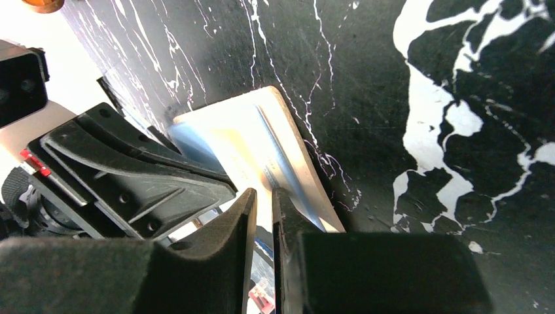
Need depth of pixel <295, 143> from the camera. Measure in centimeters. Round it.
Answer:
Somewhere near 12 cm.
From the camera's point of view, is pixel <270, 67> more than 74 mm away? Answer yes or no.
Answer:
Yes.
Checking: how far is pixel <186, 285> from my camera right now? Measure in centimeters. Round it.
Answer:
Close to 5 cm.
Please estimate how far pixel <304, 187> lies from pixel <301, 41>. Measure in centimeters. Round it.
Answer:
7 cm
